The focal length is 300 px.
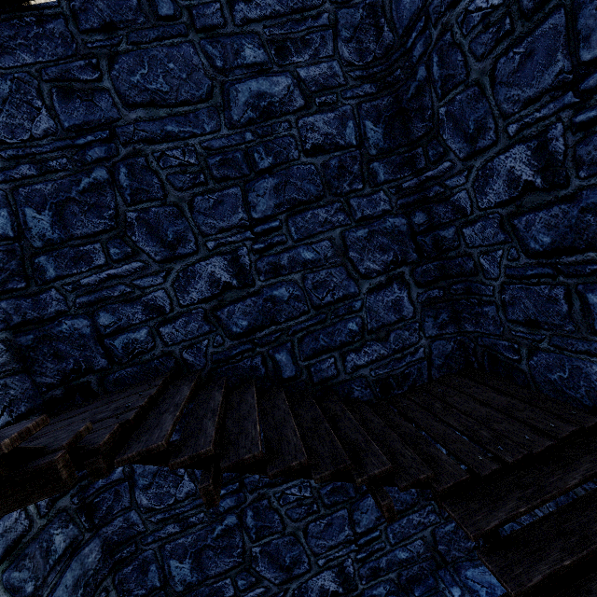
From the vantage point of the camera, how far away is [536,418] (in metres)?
3.18

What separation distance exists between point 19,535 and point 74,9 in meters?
6.00

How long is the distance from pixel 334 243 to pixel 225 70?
2756mm

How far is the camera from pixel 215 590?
4.35 metres

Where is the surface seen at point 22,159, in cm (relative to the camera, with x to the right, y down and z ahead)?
(-338, -171, 366)

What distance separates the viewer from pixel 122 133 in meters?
3.84

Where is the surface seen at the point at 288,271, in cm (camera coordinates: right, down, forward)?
(-14, -38, 431)

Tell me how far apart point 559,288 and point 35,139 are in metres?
6.27

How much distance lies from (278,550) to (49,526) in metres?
3.00

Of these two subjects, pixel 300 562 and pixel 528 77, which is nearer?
pixel 528 77

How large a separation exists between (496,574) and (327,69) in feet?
19.0

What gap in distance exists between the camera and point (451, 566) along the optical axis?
5.00 m

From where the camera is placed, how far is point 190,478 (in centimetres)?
421

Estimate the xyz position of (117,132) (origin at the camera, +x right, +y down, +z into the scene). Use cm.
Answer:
(-233, -212, 383)

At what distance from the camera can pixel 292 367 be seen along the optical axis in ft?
14.4

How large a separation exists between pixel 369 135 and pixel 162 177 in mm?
3004

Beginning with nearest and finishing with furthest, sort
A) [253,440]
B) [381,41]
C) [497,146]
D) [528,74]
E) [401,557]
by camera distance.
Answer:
[253,440] < [528,74] < [497,146] < [381,41] < [401,557]

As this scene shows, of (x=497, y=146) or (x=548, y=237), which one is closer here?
(x=548, y=237)

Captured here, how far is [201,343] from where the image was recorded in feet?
13.6

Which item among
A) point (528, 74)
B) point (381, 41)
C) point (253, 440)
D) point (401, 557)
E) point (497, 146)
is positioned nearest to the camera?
point (253, 440)

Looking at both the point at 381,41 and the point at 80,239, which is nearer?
the point at 80,239

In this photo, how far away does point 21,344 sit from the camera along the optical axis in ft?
12.0

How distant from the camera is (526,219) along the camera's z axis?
321cm
